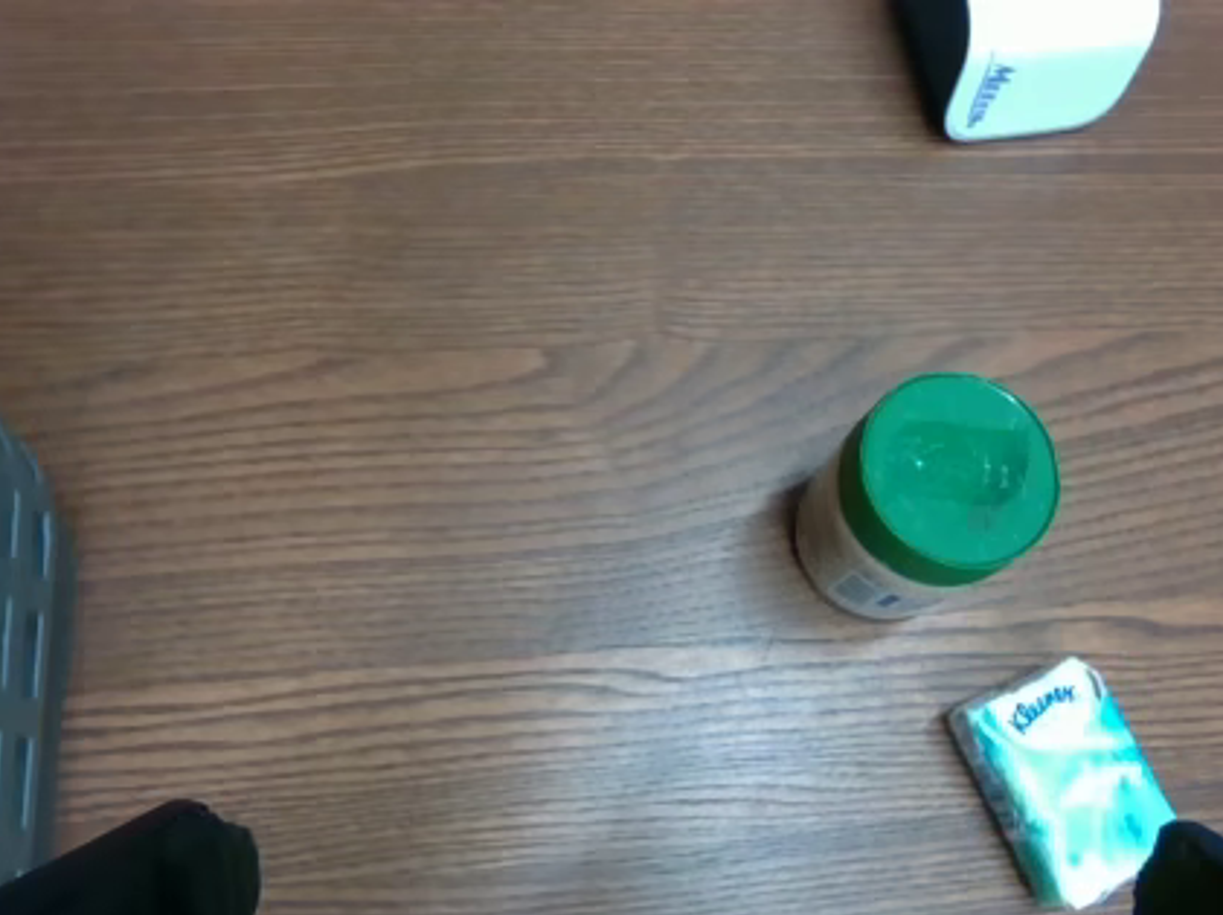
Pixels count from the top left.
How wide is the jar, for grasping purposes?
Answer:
6.0 centimetres
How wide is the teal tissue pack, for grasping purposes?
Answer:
5.6 centimetres
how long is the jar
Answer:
9.5 centimetres
